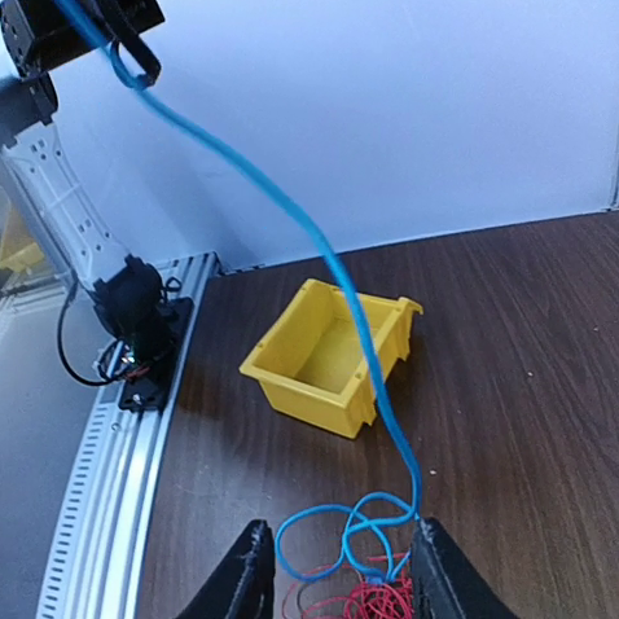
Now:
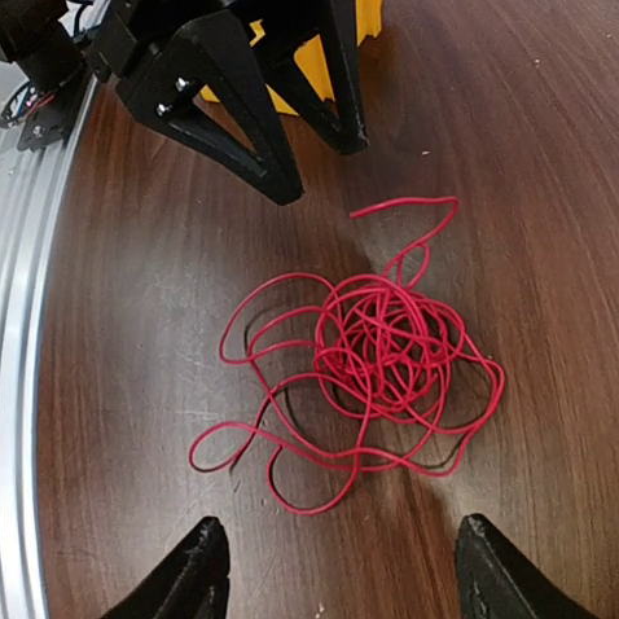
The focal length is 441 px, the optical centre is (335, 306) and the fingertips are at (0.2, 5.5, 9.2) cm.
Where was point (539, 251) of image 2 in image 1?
[506, 546]
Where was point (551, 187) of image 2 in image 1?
[523, 495]
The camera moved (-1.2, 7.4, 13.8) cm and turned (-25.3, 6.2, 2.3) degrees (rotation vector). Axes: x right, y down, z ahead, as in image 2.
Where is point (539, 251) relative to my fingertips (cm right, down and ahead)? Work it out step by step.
In image 1: (506, 546)
Lens distortion: too large to triangulate
Depth by eye ≈ 24.3 cm
Right of the camera ≈ 12.2 cm
Down from the camera ≈ -3.3 cm
Offset = (right, down, depth) − fingertips = (12.2, -3.3, 24.3) − (0.2, 5.5, 9.2) = (12.0, -8.8, 15.1) cm
Would the fingertips close on that exact spot? no
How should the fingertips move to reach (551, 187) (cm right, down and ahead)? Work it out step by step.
In image 1: (523, 495)
Lens distortion: too large to triangulate
Depth by eye ≈ 25.8 cm
Right of the camera ≈ 14.2 cm
Down from the camera ≈ -7.9 cm
Offset = (right, down, depth) − fingertips = (14.2, -7.9, 25.8) − (0.2, 5.5, 9.2) = (14.0, -13.4, 16.6) cm
Would the fingertips close on that exact spot? no
